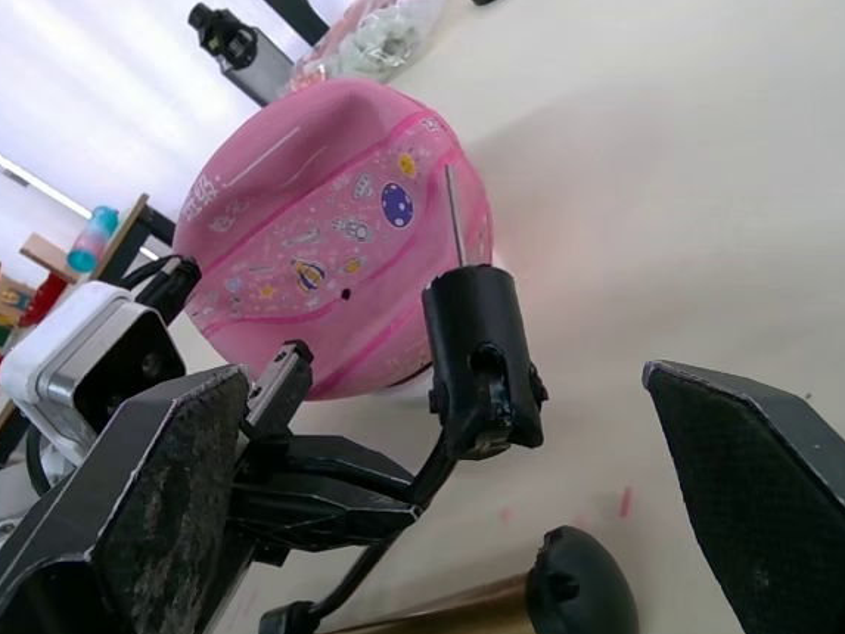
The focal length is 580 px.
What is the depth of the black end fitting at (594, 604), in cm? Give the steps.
Real span: about 3.3 cm
Endpoints: (532, 625), (630, 592)
Span in pixels = sqrt((630 - 532)^2 + (625 - 592)^2) = 103 px
Depth = focal length * real span / span in pixels = 580 * 3.3 / 103 = 18.6 cm
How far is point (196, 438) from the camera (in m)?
0.078
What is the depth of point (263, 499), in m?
0.187
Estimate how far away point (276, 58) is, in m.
0.827
